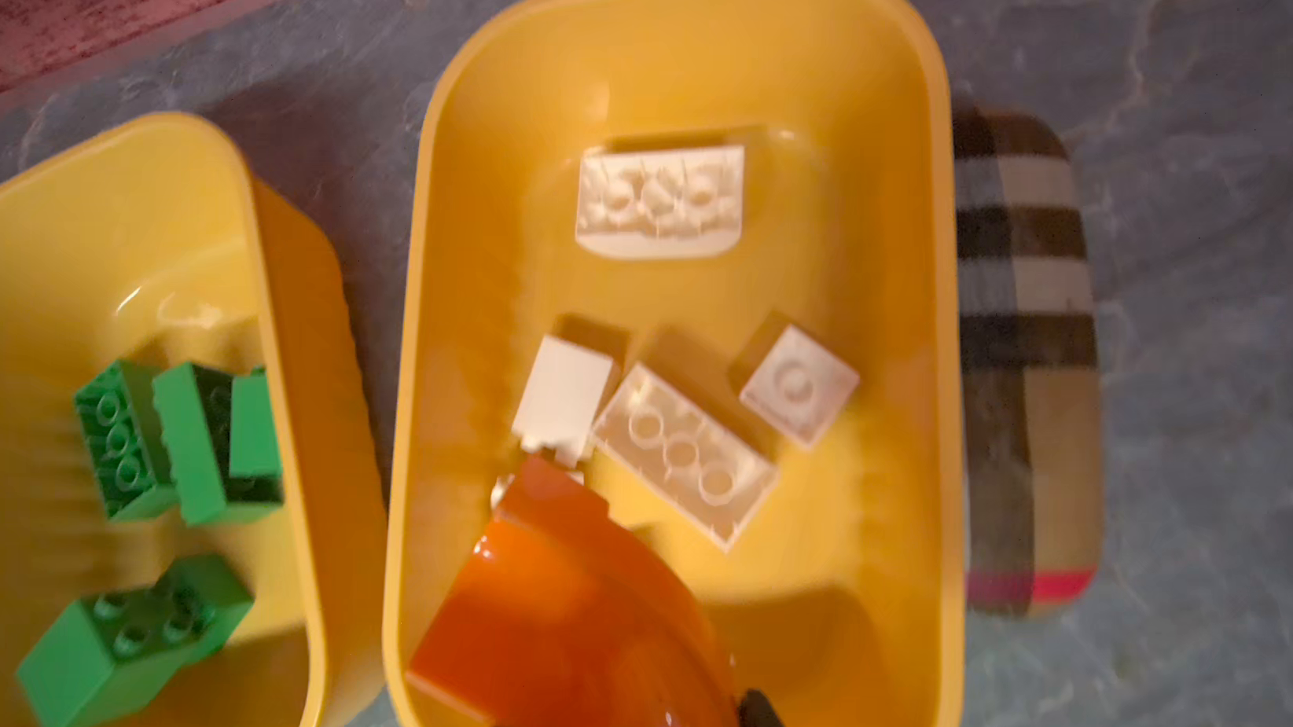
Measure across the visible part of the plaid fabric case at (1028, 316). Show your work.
Physical size ~ 15.0 cm
Edge pixels: (1022, 115), (1037, 610)
Size in the image = sqrt((1037 - 1022)**2 + (610 - 115)**2) = 495 px
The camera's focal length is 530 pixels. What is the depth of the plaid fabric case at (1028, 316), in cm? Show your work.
Distance = focal length * physical size / size in the image = 530 * 15.0 / 495 = 16.1 cm
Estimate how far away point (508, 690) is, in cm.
7.1
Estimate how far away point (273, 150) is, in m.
0.27
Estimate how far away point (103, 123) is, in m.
0.30
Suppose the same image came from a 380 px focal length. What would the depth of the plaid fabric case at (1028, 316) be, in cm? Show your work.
Distance = focal length * physical size / size in the image = 380 * 15.0 / 495 = 11.5 cm
